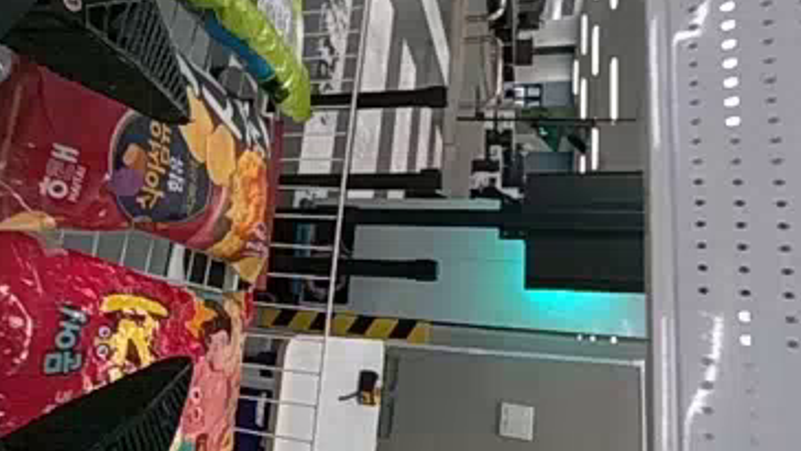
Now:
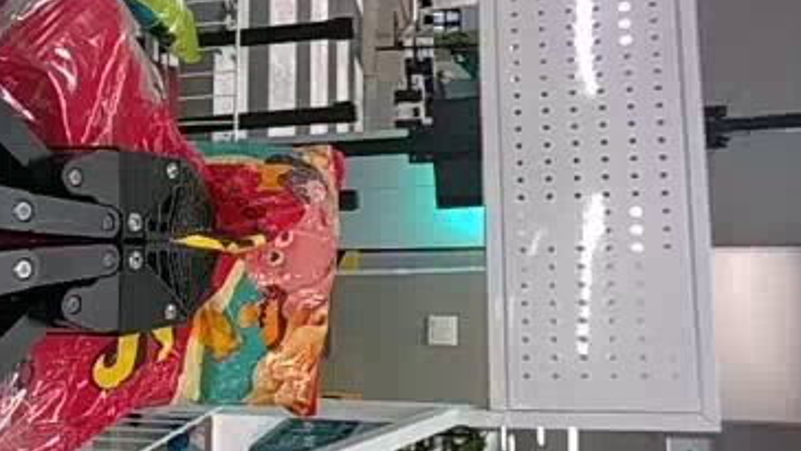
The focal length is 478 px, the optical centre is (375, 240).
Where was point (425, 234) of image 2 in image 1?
[509, 313]
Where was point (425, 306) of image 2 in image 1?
[499, 392]
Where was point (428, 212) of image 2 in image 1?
[514, 290]
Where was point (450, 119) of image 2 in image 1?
[546, 195]
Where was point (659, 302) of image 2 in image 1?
out of view
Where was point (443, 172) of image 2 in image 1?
[532, 251]
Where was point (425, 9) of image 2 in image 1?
[507, 84]
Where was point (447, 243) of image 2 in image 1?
[534, 325]
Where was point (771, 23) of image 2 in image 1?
out of view
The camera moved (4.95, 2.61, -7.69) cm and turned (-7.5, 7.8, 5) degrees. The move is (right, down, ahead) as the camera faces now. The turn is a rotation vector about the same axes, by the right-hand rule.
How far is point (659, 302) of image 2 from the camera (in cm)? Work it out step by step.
Match in image 1: out of view, so can't triangulate
Depth ≈ 41.5 cm
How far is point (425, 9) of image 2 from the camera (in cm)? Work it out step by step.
Match in image 1: (507, 84)
Lens distortion: small
Corrected for the turn = (507, 84) rotated by (7.5, -7.8, -5) degrees = (427, 8)
Parallax in x = 427 - 425 = 2 px, too small to triangulate
Depth ≈ 724.5 cm
